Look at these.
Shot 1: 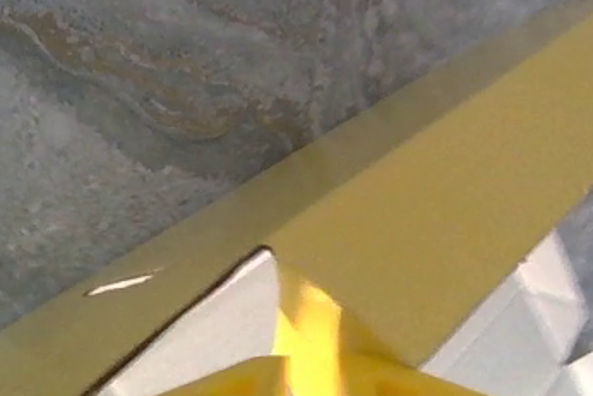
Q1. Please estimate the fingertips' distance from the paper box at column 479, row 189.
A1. around 3.9 centimetres

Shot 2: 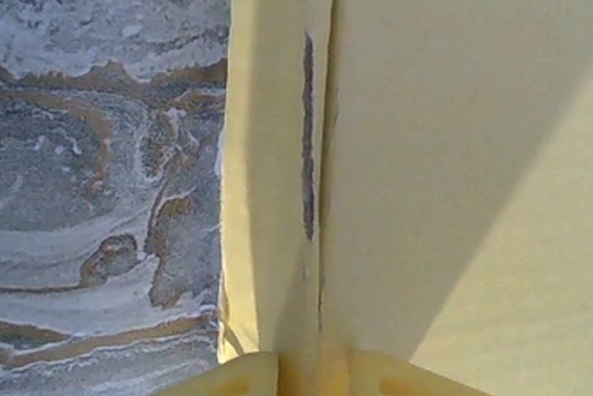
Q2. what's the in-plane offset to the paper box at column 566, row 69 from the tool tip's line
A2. 3.9 centimetres right and 3.7 centimetres up

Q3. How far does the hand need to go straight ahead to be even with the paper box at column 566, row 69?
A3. around 2.9 centimetres

